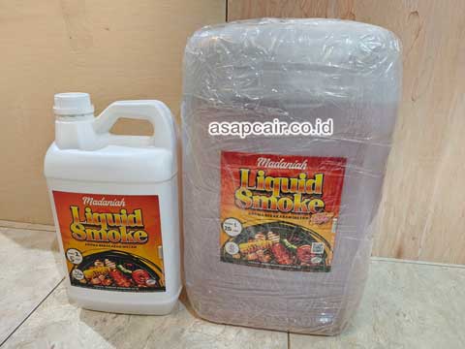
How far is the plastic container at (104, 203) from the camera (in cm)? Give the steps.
Edge pixels: (115, 101), (120, 313)
Real size ≈ 33.7 cm
Size in the image = √((120 - 115)² + (313 - 101)²) = 212 px
Focal length ≈ 310 px
Depth = focal length · real size / size in the image = 310 · 33.7 / 212 = 49.3 cm
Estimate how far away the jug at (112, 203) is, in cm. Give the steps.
Edge pixels: (113, 102), (119, 312)
Real size ≈ 33.3 cm
Size in the image = √((119 - 113)² + (312 - 102)²) = 210 px
Depth = focal length · real size / size in the image = 310 · 33.3 / 210 = 49.2 cm
